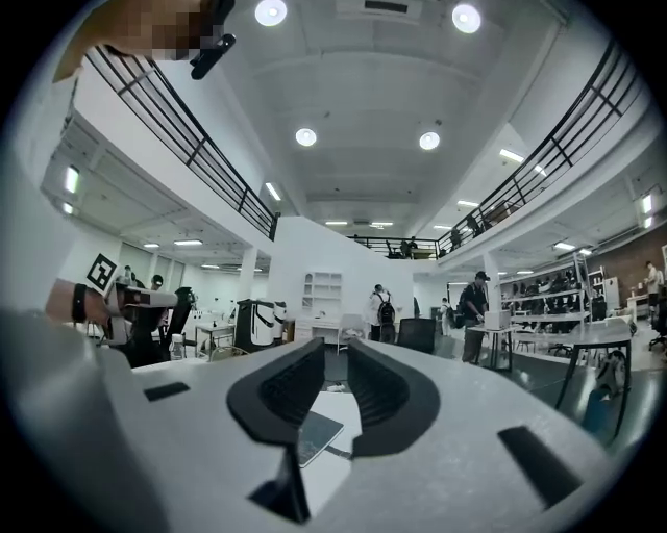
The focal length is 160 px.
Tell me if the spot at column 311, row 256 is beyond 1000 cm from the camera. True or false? false
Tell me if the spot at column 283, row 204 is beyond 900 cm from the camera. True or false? false
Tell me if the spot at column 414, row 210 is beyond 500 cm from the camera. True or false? true
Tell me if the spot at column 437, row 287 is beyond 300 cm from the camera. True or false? true
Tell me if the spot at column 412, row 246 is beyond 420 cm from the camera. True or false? true
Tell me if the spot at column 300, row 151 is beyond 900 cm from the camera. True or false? false
